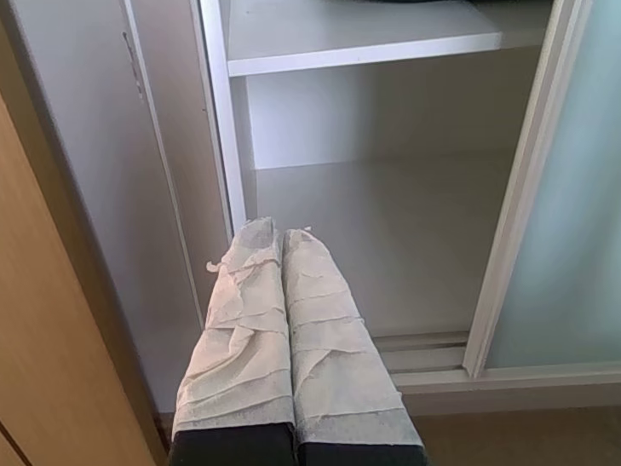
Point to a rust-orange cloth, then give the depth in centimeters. not in frame
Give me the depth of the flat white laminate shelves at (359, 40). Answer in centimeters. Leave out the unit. 61.9
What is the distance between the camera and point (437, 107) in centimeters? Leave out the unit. 113.5
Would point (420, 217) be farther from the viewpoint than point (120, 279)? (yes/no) yes
